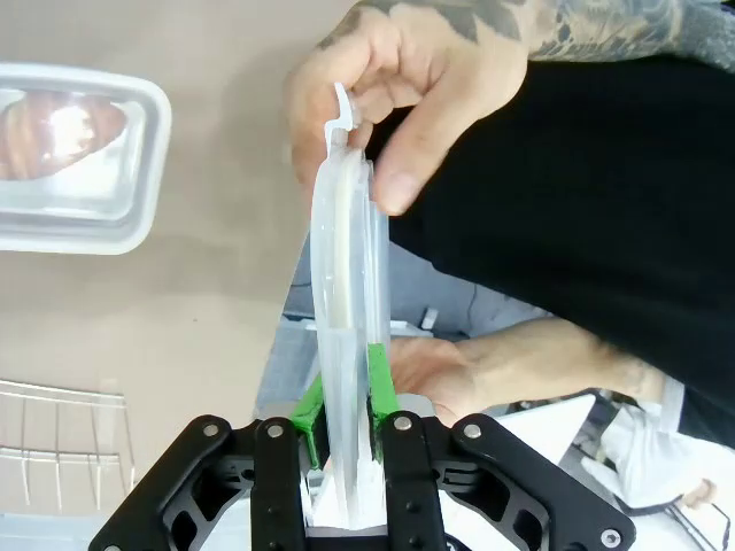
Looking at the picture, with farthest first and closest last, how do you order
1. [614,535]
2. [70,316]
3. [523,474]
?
[70,316]
[523,474]
[614,535]

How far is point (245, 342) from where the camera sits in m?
0.42

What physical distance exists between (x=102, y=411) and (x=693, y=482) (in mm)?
4416

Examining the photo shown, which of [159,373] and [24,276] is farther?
[159,373]

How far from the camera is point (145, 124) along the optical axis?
290mm

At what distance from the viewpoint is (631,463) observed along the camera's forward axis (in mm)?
3153

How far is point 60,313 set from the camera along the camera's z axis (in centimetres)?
30.4

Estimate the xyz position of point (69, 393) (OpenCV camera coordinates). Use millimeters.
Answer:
(-301, 110, 328)

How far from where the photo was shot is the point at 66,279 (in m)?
0.30

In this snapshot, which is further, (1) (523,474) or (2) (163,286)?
(2) (163,286)

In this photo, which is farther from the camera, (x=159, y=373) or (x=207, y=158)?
(x=159, y=373)

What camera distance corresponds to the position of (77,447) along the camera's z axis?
0.35 meters

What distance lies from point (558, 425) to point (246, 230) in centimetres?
145.3

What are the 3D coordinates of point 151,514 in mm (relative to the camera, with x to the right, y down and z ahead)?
(-49, 52, 74)

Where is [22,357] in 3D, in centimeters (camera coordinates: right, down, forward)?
(-33.0, 7.1, 29.0)

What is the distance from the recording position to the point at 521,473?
86mm

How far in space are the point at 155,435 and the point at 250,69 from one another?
0.39m

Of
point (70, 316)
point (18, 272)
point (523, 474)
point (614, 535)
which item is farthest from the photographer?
point (70, 316)

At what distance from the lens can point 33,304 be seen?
0.939 feet

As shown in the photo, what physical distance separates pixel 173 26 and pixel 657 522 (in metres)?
4.69

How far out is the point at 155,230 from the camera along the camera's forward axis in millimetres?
332

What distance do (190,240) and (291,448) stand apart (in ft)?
0.99

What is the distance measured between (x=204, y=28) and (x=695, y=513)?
4.77m
